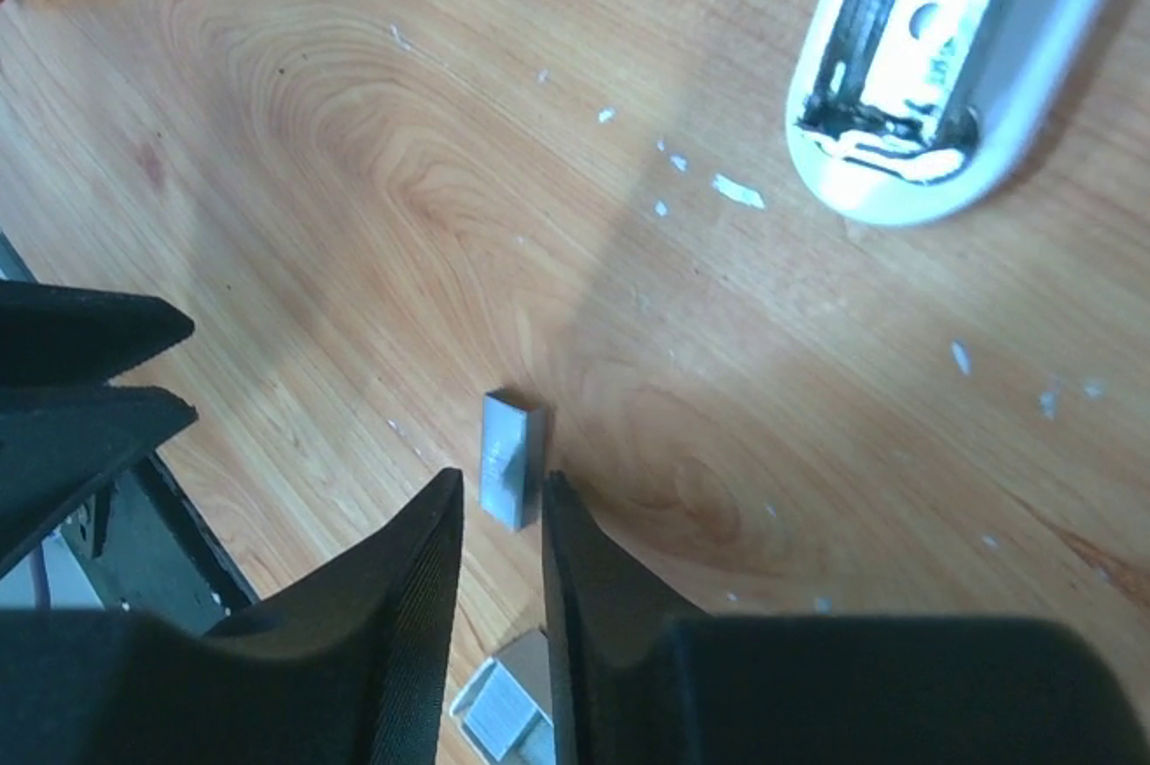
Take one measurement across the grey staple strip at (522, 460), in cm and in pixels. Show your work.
Physical size ≈ 1.3 cm
Endpoints: (481, 459), (546, 461)
Apparent size = √((546 − 481)² + (461 − 459)²) = 65 px
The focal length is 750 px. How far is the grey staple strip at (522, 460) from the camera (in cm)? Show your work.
Depth = focal length × physical size ÷ apparent size = 750 × 1.3 ÷ 65 = 15.0 cm
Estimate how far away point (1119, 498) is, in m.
0.089
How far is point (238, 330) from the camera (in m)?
0.223
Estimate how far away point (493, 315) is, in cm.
15.1
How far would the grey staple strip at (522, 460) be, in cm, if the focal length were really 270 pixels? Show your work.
Depth = focal length × physical size ÷ apparent size = 270 × 1.3 ÷ 65 = 5.4 cm
